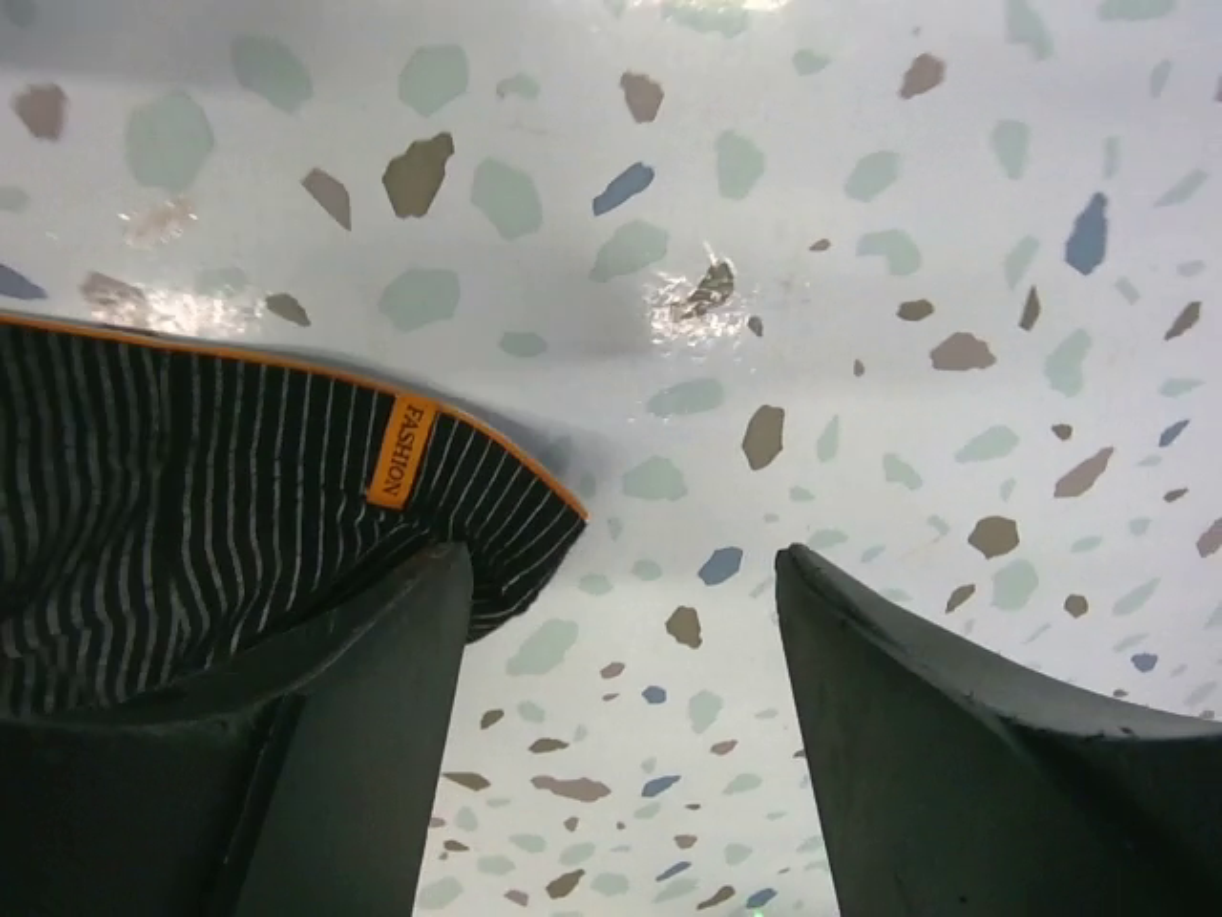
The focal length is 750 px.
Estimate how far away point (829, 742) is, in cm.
11.2
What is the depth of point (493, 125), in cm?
16.2
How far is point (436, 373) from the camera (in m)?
0.19
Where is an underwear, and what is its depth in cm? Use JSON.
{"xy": [201, 495], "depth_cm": 18.2}
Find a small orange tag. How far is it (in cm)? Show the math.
Position in the image: (413, 415)
Endpoints: (384, 507), (418, 398)
Size in pixels = sqrt((418 - 384)^2 + (507 - 398)^2) = 114 px
True size ≈ 3.0 cm
Depth = focal length * true size / size in pixels = 750 * 3.0 / 114 = 19.7 cm
